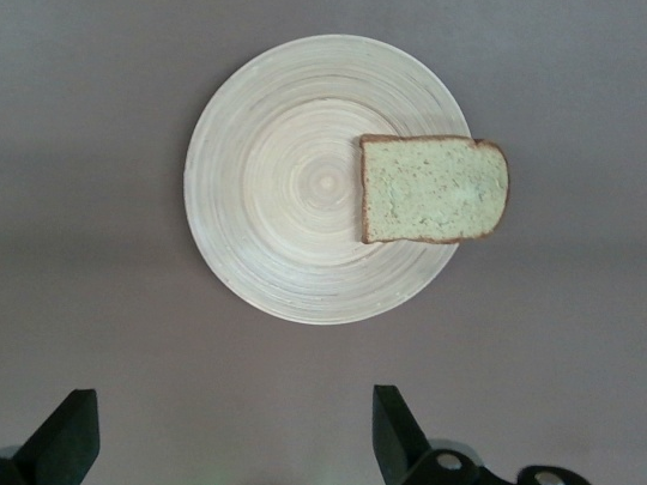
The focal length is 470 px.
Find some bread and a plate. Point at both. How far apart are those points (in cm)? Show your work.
Bread: at (433, 188), depth ≈ 46.6 cm
Plate: at (272, 185), depth ≈ 50.1 cm
Difference in the image plane ≈ 16.1 cm
Depth difference = 50.1 − 46.6 = 3.5 cm
Distance = √(difference in the image plane² + depth difference²) = √(16.1² + 3.5²) = 16.5 cm
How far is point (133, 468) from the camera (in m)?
0.61
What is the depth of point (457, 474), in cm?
9.8
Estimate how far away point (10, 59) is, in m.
0.46
